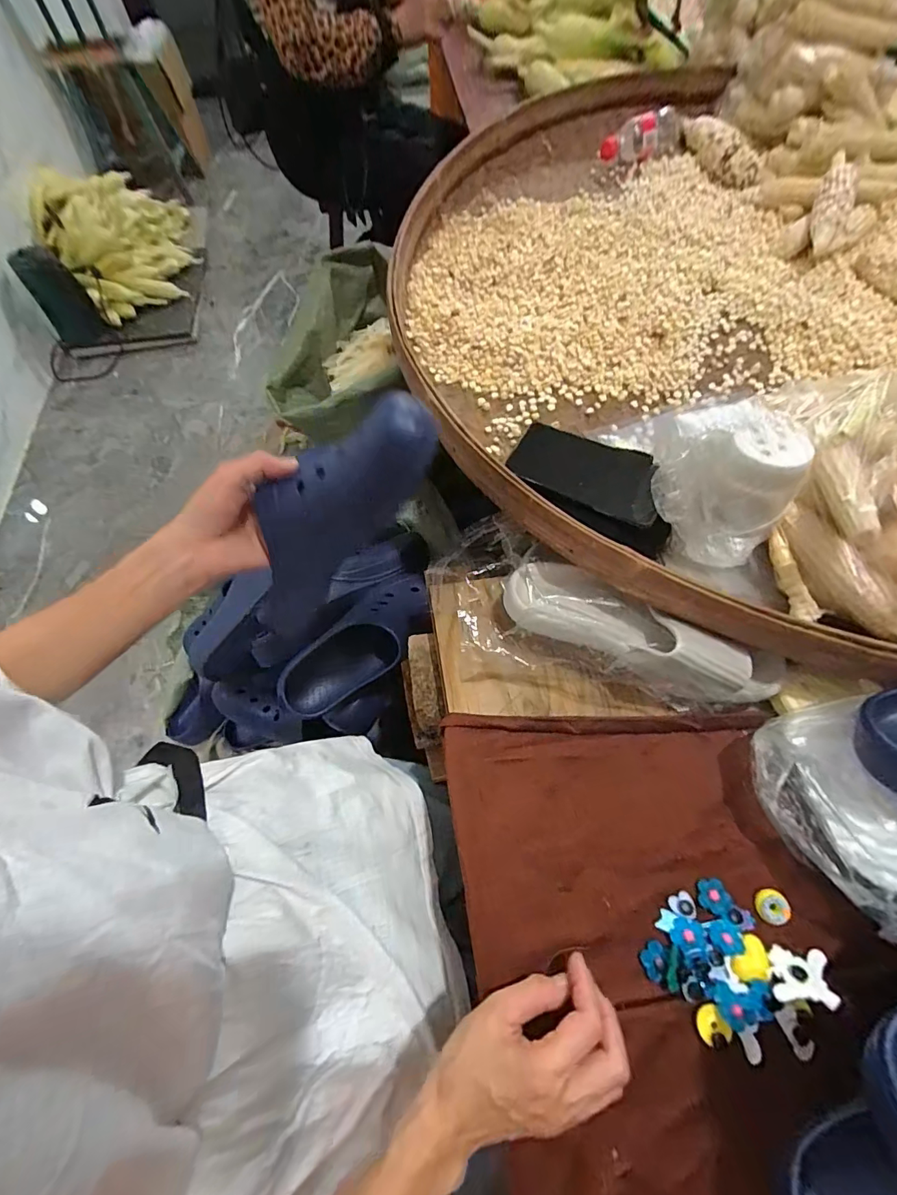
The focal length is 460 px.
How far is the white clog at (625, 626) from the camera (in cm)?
43.7
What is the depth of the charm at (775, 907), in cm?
37.2
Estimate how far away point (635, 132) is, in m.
0.82
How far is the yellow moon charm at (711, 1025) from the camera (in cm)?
33.7
